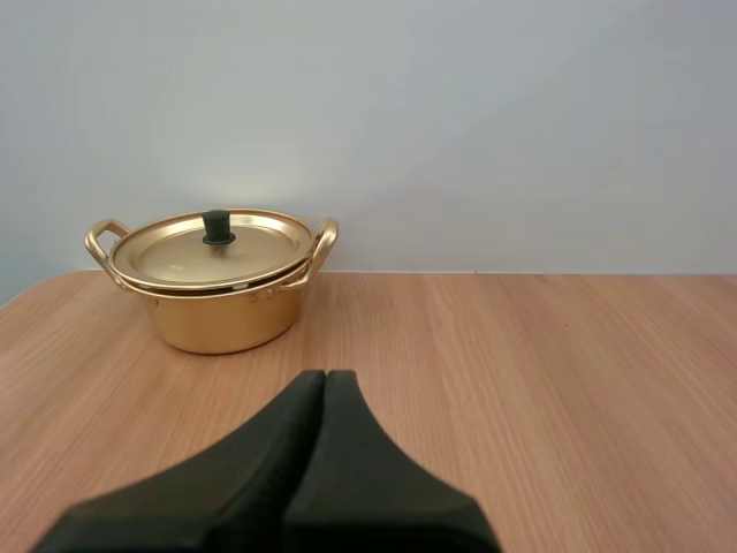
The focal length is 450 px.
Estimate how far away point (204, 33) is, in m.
0.392
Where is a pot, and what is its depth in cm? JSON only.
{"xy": [219, 285], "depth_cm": 31.9}
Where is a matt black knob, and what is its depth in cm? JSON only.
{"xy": [215, 219], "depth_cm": 39.3}
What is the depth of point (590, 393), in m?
0.336
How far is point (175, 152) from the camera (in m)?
0.441
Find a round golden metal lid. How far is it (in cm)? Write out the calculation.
Location: (169, 254)
Endpoints: (109, 258), (313, 242)
Apparent size = sqrt((313 - 109)^2 + (258 - 242)^2) = 205 px
True size: about 16.0 cm
Distance from the camera = focal length * true size / apparent size = 450 * 16.0 / 205 = 35.1 cm
